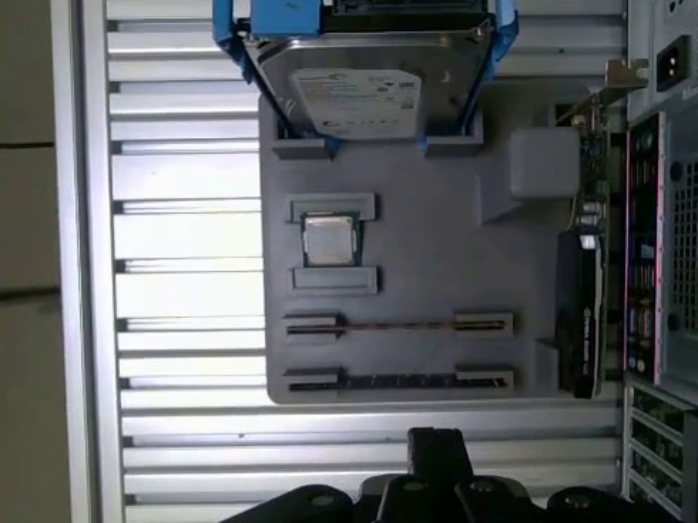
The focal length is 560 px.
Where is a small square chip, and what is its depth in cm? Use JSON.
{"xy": [326, 242], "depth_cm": 35.8}
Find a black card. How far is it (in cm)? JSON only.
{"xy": [580, 321], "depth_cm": 30.1}
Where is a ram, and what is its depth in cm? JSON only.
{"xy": [398, 376], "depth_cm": 36.9}
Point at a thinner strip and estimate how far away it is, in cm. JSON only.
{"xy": [398, 324], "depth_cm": 36.6}
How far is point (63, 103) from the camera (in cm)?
36.6
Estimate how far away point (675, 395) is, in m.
0.305
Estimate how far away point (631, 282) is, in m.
0.357
